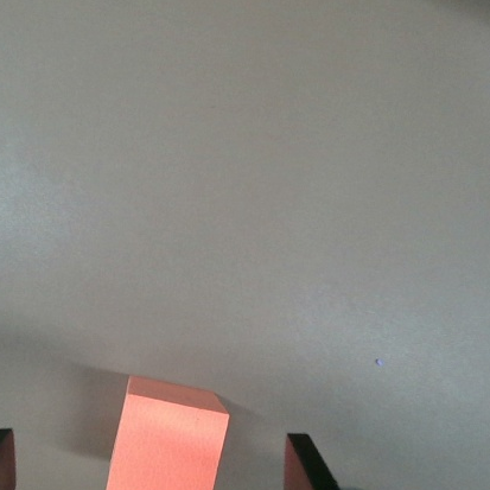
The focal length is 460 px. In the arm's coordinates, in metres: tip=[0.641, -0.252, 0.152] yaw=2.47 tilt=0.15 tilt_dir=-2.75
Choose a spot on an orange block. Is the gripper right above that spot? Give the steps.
Orange block: pixel (173, 425)
Where the gripper would land: (149, 401)
Gap right in the image ~ 0.014 m
Gap up in the image ~ -0.014 m
Image right, in the arm's axes = (cos(yaw), sin(yaw)) = (cos(2.47), sin(2.47)) = (-0.783, 0.622)
Image up, in the arm's axes = (-sin(yaw), cos(yaw)) = (-0.622, -0.783)
Move = gap right * image right + gap up * image up = 0.014 * (-0.783, 0.622) + (-0.014) * (-0.622, -0.783) = (-0.002, 0.020) m
Target = tip + move = (0.641, -0.252) + (-0.002, 0.020) = (0.639, -0.232) m
Length of the move = sqrt((-0.002)**2 + 0.020**2) = 0.02010 m
Lined up (within 0.02 m)? 0.02010 >= 0.02, so no
